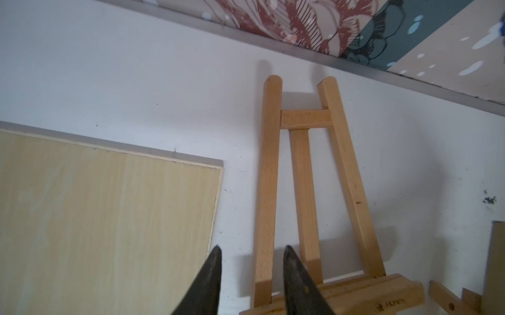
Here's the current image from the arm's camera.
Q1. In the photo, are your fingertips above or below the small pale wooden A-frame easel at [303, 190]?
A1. The fingertips appear below the small pale wooden A-frame easel at [303, 190] in the photo.

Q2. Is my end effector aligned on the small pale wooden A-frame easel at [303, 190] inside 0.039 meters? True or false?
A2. false

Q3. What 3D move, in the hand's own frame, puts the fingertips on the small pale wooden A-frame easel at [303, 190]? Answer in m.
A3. It's 0.061 meters right, 0.043 meters down and 0.107 meters forward.

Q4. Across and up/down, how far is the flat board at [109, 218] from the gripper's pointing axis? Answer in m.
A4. Aligning the claw with the flat board at [109, 218] in the tool frame takes 0.142 meters left and 0.046 meters down.

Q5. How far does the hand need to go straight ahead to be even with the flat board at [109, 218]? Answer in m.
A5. 0.069 meters along the approach axis.

